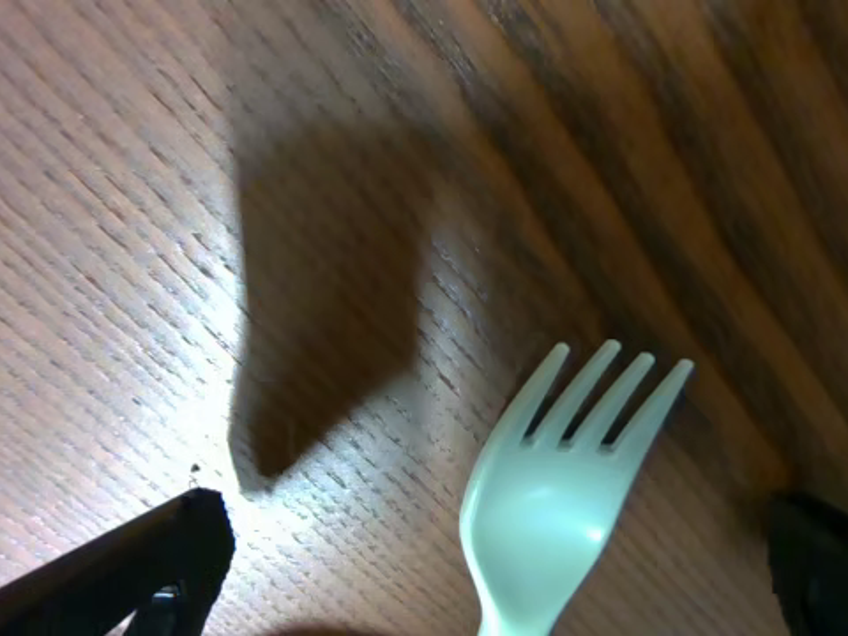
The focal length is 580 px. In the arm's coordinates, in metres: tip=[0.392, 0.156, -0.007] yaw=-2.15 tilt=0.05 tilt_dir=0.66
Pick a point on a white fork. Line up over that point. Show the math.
White fork: at (548, 483)
Where the gripper would land: (486, 521)
Gap right in the picture ~ 0.010 m
Gap up in the picture ~ 0.009 m
Picture right, in the arm's axes = (cos(yaw), sin(yaw)) = (cos(-2.15), sin(-2.15)) = (-0.547, -0.837)
Picture up, in the arm's axes = (-sin(yaw), cos(yaw)) = (0.837, -0.547)
Move = gap right * picture right + gap up * picture up = 0.010 * (-0.547, -0.837) + 0.009 * (0.837, -0.547) = (0.002, -0.013) m
Target = tip + move = (0.392, 0.156) + (0.002, -0.013) = (0.394, 0.143) m
Distance to move = sqrt(0.002**2 + (-0.013)**2) = 0.013 m
Lined up to begin with (within 0.02 m)? 0.013 < 0.02, so yes
